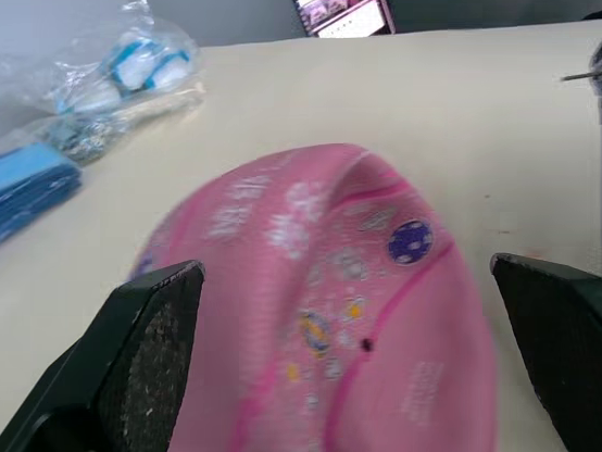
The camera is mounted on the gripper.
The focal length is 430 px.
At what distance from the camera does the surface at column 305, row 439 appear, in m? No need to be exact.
The surface at column 305, row 439 sits about 0.12 metres away.
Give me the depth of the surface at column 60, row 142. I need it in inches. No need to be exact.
I'd say 21 inches.
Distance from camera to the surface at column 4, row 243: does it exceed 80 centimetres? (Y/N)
N
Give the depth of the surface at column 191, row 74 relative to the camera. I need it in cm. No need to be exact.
Depth: 67 centimetres.
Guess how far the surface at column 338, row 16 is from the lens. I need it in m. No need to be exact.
Depth: 0.98 metres.
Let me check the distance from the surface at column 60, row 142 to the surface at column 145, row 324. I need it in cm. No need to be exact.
That's roughly 55 centimetres.
